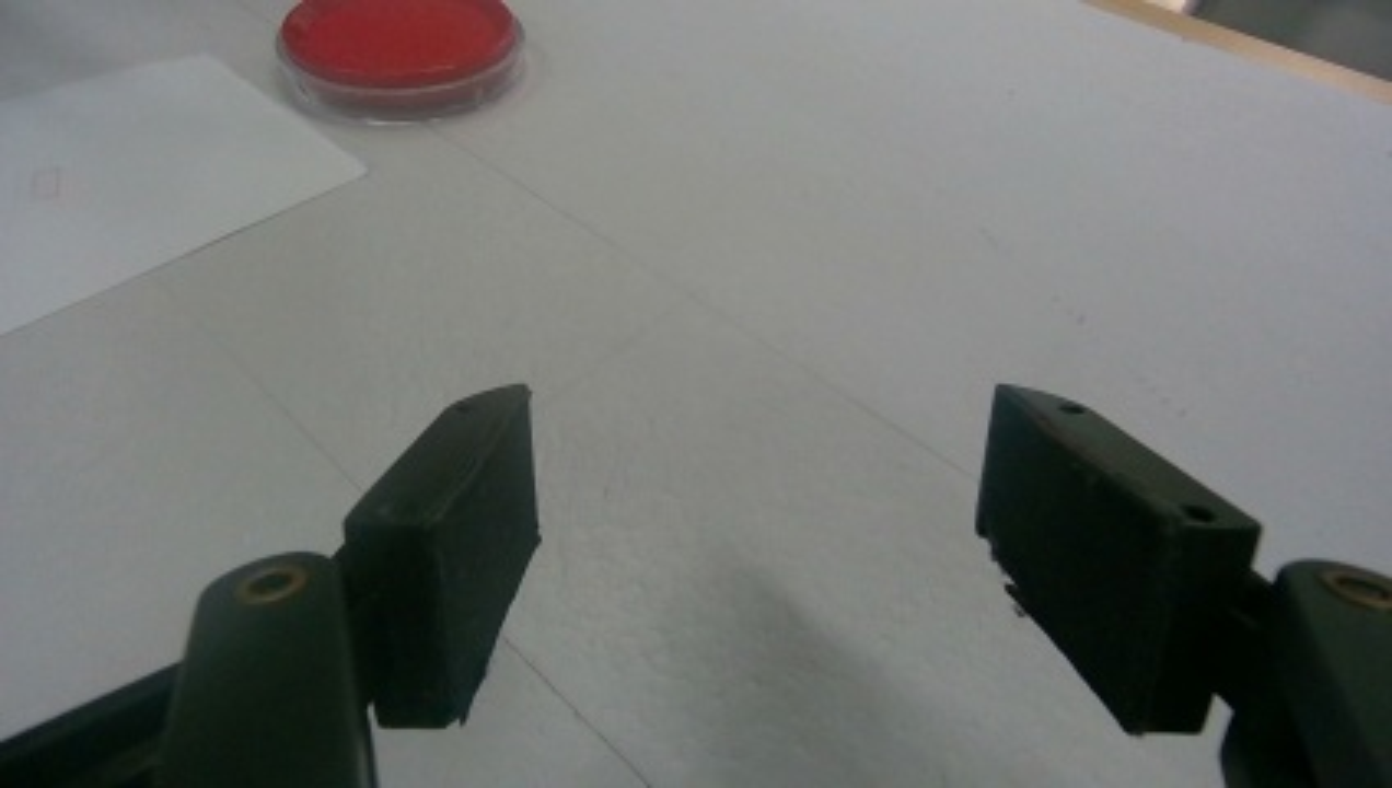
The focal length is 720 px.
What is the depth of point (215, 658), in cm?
5.5
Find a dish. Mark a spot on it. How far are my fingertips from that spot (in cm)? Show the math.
Where the fingertips would meet: pixel (751, 447), depth ≈ 11.2 cm
Dish: pixel (398, 47), depth ≈ 23.1 cm
Ahead = object depth - fingertip depth = 23.1 - 11.2 = 11.9 cm
Right of the fingertips ≈ -10.5 cm
Down from the fingertips ≈ -12.2 cm
Straight-line distance = √(ahead² + right² + down²) = √(11.9² + (-10.5)² + (-12.2)²) = 20.0 cm
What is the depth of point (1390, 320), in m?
0.205
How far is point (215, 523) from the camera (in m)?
0.136
